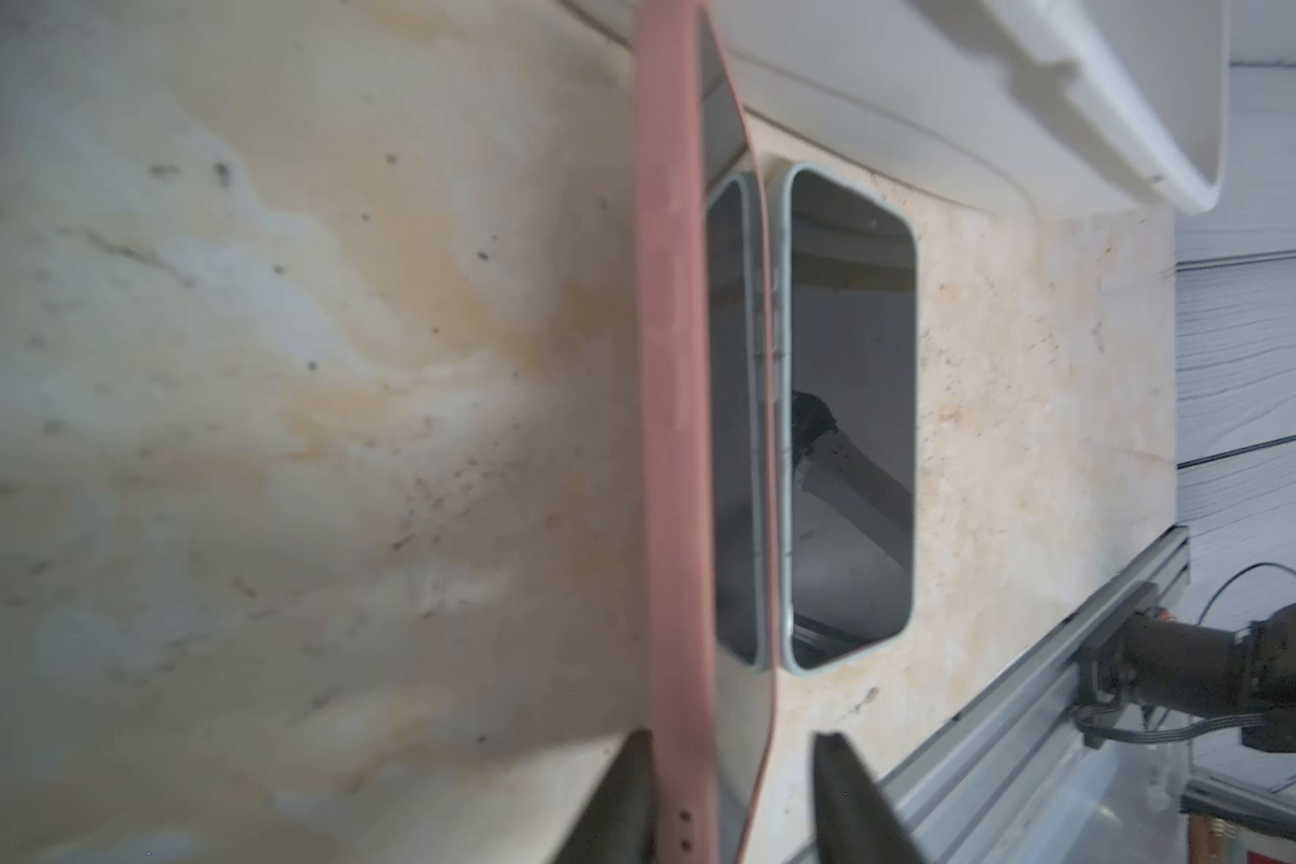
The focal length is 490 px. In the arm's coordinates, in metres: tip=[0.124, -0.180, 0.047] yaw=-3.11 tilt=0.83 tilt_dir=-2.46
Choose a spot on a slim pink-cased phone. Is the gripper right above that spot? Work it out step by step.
Slim pink-cased phone: pixel (686, 716)
Where the gripper would land: (628, 682)
Gap right in the image ≈ -0.019 m (measured in the arm's xy plane; from this camera angle, the point appears right of the landing spot)
Gap up in the image ≈ 0.016 m (measured in the arm's xy plane; from this camera angle, the point appears below the landing spot)
Image right, in the arm's axes = (cos(yaw), sin(yaw)) = (cos(-3.11), sin(-3.11)) = (-1.000, -0.032)
Image up, in the arm's axes = (-sin(yaw), cos(yaw)) = (0.032, -1.000)
Move = gap right × image right + gap up × image up = -0.019 × (-1.000, -0.032) + 0.016 × (0.032, -1.000) = (0.020, -0.015) m
Goal = tip + move = (0.124, -0.180) + (0.020, -0.015) = (0.144, -0.195) m
Distance to move = √(0.020² + (-0.015)²) = 0.025 m
Lined up (within 0.02 m)? 0.025 ≥ 0.02, so no
